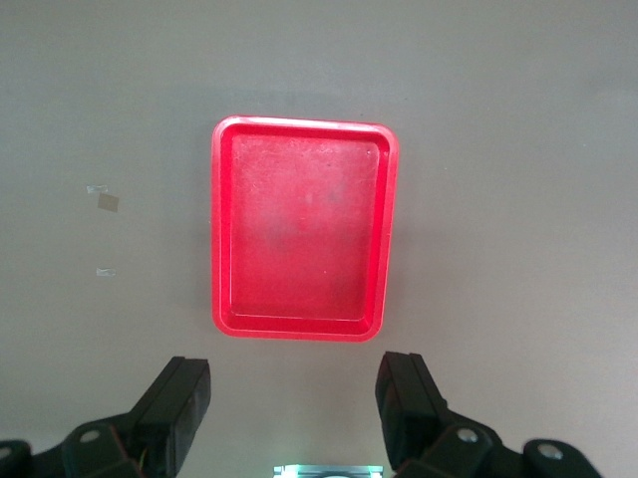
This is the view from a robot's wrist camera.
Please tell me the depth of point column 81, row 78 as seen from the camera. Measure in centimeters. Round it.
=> 55 cm.
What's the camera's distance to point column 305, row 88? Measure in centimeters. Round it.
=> 55 cm.
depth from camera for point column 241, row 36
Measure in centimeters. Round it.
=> 54 cm.
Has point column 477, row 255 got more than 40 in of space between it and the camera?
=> No.
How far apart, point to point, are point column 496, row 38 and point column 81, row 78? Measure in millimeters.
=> 595 mm.
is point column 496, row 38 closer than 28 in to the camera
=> Yes.
